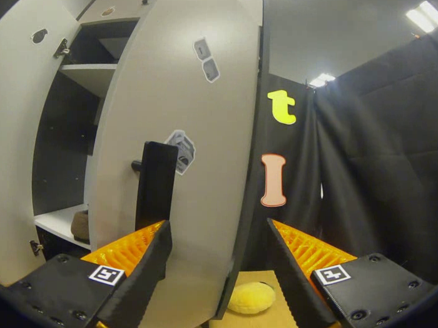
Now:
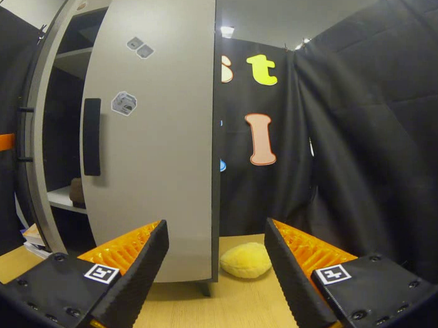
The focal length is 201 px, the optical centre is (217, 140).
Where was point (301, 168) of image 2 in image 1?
[310, 211]
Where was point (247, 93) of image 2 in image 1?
[265, 130]
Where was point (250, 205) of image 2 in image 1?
[252, 244]
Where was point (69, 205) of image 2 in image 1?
[69, 237]
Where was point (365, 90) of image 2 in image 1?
[385, 138]
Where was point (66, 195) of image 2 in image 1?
[66, 224]
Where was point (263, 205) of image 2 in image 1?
[265, 245]
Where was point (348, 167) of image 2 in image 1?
[358, 214]
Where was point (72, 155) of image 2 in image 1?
[74, 178]
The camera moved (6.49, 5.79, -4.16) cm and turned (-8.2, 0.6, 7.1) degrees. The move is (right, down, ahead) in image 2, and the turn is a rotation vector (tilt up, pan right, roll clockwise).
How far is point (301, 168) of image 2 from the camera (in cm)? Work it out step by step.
In image 1: (310, 211)
Lens distortion: too large to triangulate
Estimated depth ≈ 110.1 cm
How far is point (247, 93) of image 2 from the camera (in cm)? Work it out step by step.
In image 1: (265, 130)
Lens distortion: too large to triangulate
Estimated depth ≈ 116.5 cm
